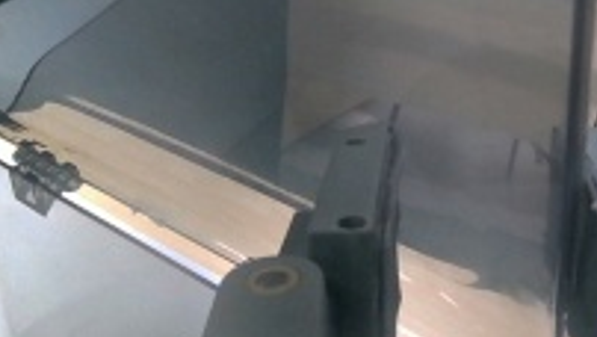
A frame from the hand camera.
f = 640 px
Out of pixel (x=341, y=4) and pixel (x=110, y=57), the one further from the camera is pixel (x=110, y=57).
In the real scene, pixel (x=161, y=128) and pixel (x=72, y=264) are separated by 63 millimeters, point to point.
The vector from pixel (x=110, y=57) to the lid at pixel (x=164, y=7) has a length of 34 millimeters.
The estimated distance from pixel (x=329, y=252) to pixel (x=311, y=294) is 8 millimeters.
